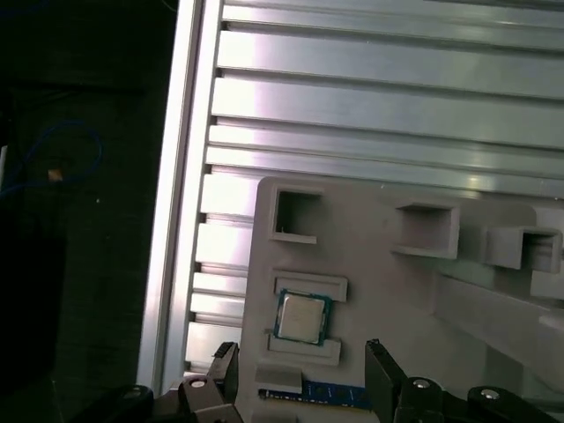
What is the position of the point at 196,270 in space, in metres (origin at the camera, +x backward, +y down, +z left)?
(-0.283, 0.044, 0.069)

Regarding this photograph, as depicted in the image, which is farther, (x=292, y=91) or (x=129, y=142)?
(x=129, y=142)

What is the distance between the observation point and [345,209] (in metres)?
0.27

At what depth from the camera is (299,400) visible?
0.798 ft

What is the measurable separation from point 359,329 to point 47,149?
1.27 m

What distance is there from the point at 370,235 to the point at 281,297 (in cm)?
8.3

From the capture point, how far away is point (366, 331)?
26.8cm

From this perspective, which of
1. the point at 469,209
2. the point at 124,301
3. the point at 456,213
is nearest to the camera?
the point at 456,213

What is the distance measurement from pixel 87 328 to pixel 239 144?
1129mm

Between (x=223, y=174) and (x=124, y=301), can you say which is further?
(x=124, y=301)

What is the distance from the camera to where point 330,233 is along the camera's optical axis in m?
0.27

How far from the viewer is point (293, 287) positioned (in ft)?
0.86

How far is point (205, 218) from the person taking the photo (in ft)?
0.94

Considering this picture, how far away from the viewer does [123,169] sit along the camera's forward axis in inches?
45.39

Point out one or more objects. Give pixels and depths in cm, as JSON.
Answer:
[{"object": "blue-edged memory stick", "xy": [313, 394], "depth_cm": 25.1}]

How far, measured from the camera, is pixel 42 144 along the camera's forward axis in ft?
3.81

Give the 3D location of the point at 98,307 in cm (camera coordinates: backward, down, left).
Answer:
(-113.7, 30.1, 60.6)
